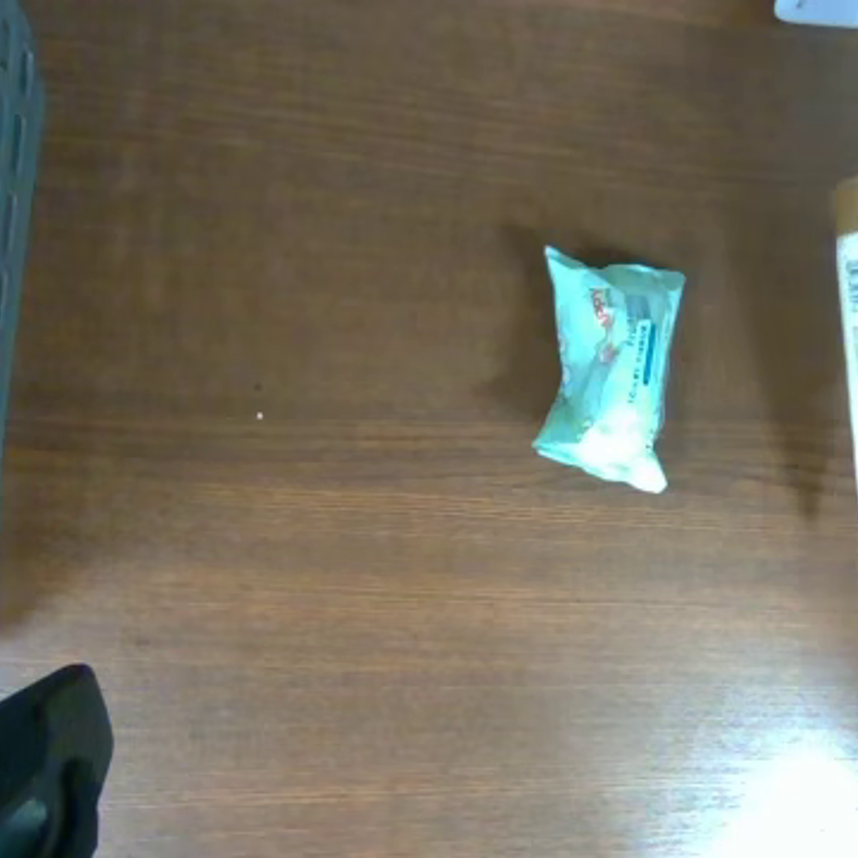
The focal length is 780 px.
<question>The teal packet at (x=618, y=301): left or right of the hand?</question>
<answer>right</answer>
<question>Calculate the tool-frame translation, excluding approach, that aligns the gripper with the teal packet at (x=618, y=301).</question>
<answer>right 2.4 inches, down 1.7 inches</answer>
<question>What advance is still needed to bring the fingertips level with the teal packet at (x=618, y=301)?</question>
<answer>about 12.5 inches</answer>
